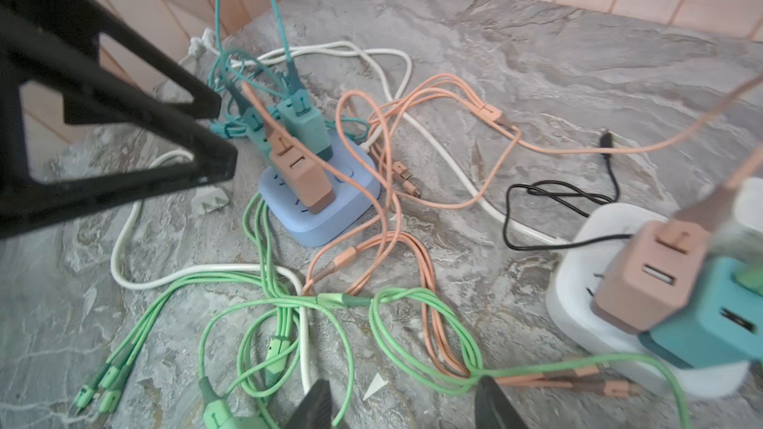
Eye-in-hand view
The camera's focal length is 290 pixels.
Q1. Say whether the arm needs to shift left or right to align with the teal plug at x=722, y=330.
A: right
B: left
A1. A: right

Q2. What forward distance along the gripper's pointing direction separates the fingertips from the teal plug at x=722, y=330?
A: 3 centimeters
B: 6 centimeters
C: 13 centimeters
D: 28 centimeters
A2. A: 3 centimeters

